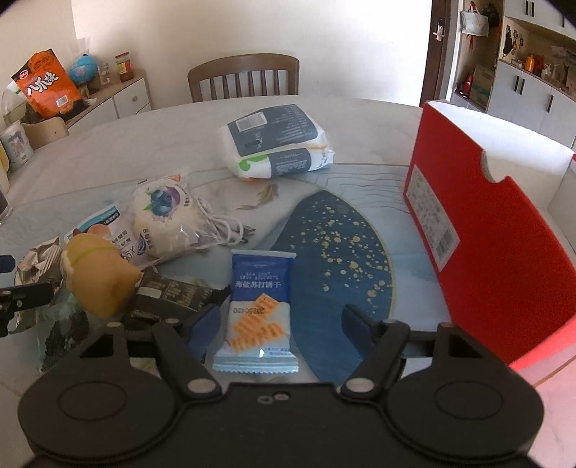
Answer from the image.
**Question:** Estimate the camera's range to the point at x=170, y=347. In cm, please. No need to be exact.
**Answer:** 7

**Question:** What distance separates the point at x=170, y=347 from the point at x=289, y=386, in cm? No need to be exact.
**Answer:** 4

**Question:** Compute the norm of the vector from the point at x=472, y=416 to the point at x=392, y=294. In cm, please. No need to be exact.
**Answer:** 16

**Question:** Identify whichever of the point at x=472, y=416 and the point at x=364, y=100 lies farther from the camera.
**Answer:** point at x=364, y=100

**Question:** Need to know if the point at x=432, y=219 is further from the camera than the point at x=289, y=386.
**Answer:** Yes

**Question:** which is nearer, the point at x=283, y=132 or the point at x=392, y=294
**Answer:** point at x=392, y=294

